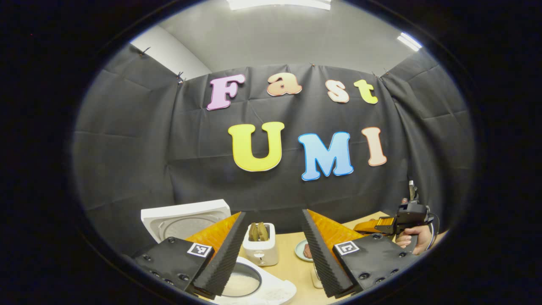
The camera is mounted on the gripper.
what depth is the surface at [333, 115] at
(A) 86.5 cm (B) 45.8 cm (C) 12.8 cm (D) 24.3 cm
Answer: (A)
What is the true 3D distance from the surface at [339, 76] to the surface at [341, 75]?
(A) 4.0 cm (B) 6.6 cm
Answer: (A)
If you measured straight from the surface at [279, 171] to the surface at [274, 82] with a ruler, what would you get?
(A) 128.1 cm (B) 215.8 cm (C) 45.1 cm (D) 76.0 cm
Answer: (D)
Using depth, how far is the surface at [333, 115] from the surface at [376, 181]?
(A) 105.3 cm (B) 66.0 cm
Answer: (B)
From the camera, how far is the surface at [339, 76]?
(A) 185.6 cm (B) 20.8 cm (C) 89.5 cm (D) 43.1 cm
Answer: (C)
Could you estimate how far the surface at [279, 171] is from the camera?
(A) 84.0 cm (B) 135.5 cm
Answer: (A)
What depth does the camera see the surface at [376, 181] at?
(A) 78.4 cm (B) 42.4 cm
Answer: (A)
